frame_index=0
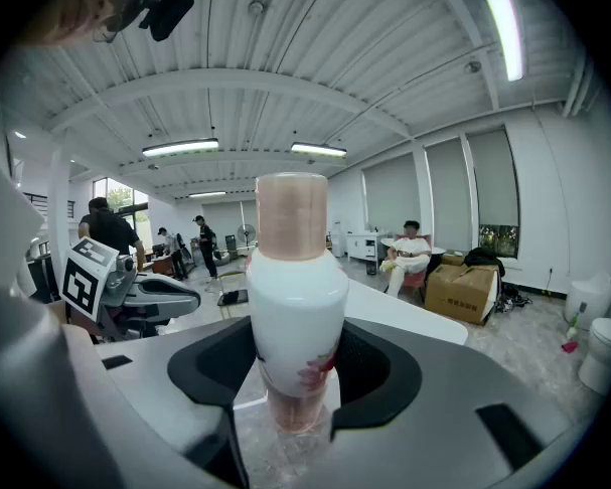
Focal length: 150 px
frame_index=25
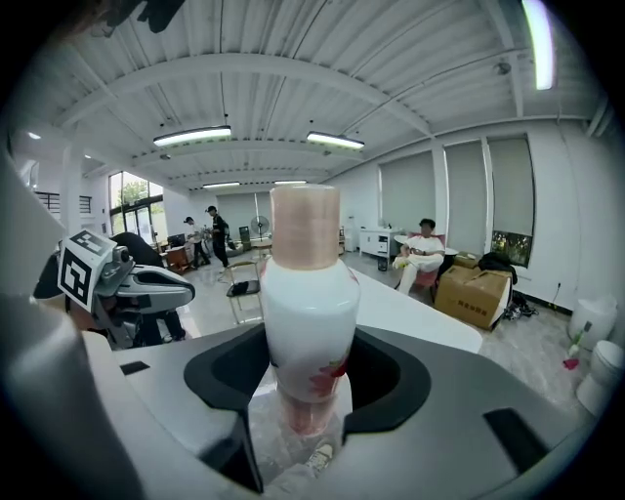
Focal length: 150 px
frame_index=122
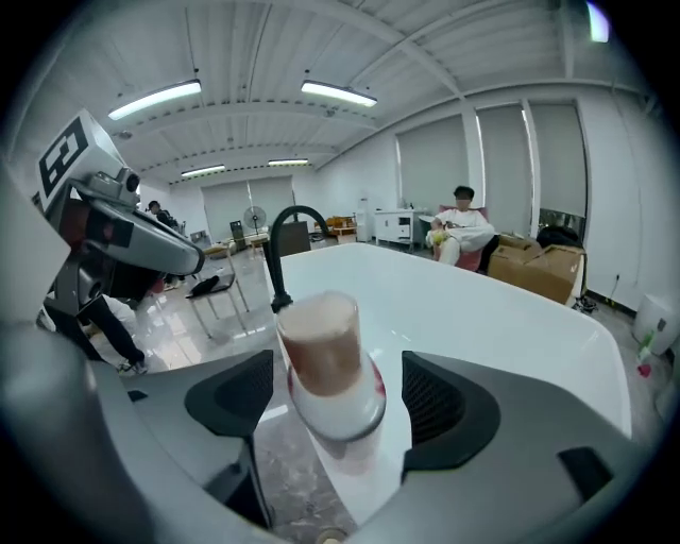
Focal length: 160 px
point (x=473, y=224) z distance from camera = 1.42 meters
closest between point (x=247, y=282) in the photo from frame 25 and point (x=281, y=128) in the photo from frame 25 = point (x=247, y=282) in the photo from frame 25
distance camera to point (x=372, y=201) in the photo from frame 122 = 3.85 meters
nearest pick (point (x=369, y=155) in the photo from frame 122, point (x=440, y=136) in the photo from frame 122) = point (x=440, y=136) in the photo from frame 122
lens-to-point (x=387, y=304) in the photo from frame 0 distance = 1.11 meters
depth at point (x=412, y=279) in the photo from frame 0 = 1.81 meters
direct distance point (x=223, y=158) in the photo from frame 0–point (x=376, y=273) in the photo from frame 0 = 3.90 meters
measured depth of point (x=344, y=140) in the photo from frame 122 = 3.66 meters
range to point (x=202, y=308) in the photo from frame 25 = 1.87 meters
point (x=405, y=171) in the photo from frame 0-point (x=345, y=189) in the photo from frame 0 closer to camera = point (x=405, y=171) in the photo from frame 0
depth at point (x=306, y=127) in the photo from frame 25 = 2.23 meters
